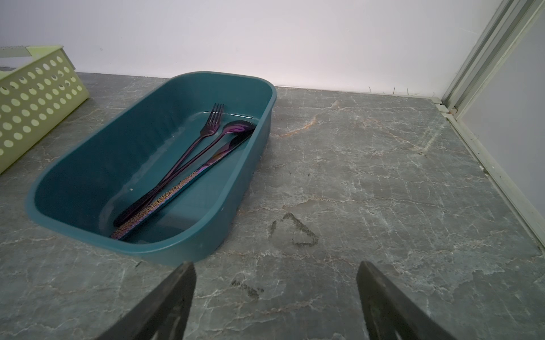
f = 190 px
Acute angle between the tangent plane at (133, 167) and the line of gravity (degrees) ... 7
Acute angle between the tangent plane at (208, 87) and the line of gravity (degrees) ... 13
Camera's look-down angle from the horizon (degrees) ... 48
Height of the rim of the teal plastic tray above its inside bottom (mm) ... 62
